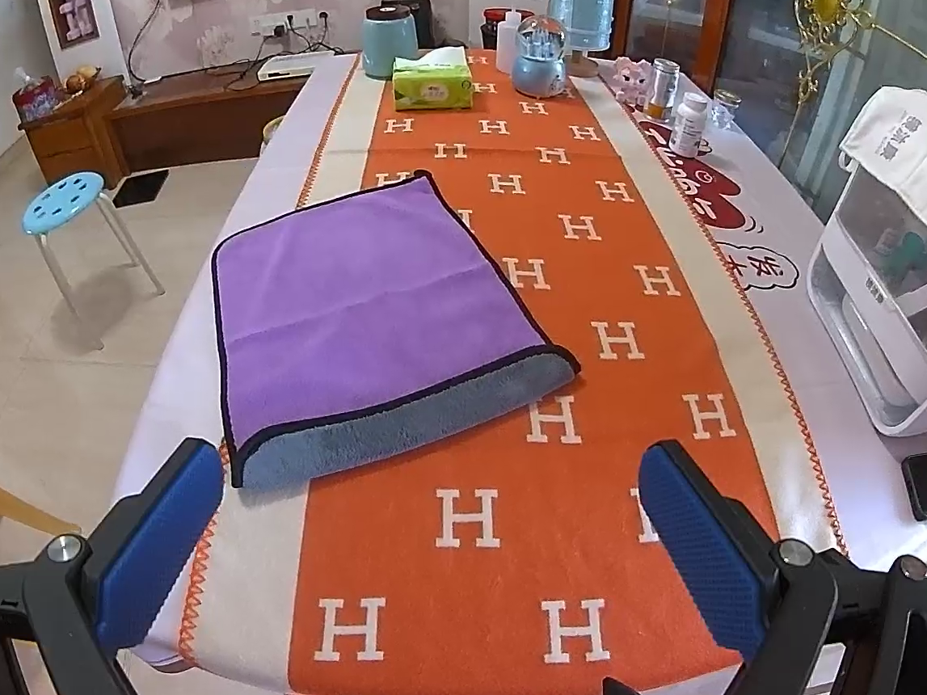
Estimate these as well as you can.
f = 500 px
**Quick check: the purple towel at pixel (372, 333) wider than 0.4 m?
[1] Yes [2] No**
2

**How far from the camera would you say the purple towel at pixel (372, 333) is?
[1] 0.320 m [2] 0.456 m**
2

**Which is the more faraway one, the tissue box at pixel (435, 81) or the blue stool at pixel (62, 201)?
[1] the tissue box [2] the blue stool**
2

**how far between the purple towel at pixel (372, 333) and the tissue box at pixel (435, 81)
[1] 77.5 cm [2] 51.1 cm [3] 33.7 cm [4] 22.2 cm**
2

